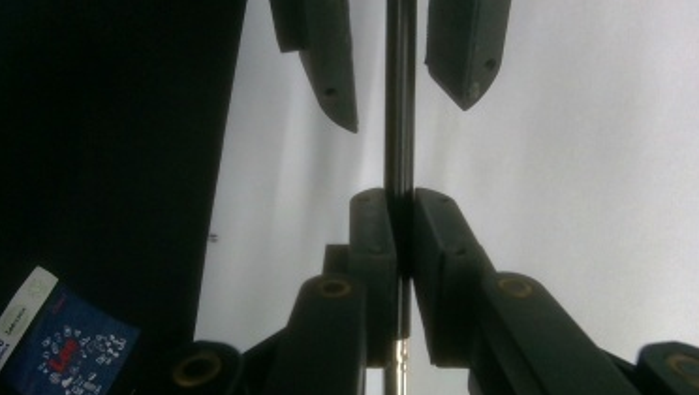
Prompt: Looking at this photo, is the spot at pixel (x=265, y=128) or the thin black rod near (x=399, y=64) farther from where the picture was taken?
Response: The spot at pixel (x=265, y=128).

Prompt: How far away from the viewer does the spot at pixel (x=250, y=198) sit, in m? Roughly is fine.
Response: 0.15 metres.

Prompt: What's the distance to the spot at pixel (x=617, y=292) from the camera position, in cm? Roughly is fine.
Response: 16 centimetres.

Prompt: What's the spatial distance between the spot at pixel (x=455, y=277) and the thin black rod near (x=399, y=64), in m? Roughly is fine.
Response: 0.05 metres.

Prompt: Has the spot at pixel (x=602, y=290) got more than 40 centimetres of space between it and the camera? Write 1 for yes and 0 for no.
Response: 0

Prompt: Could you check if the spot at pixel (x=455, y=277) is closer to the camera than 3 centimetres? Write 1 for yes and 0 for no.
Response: 0

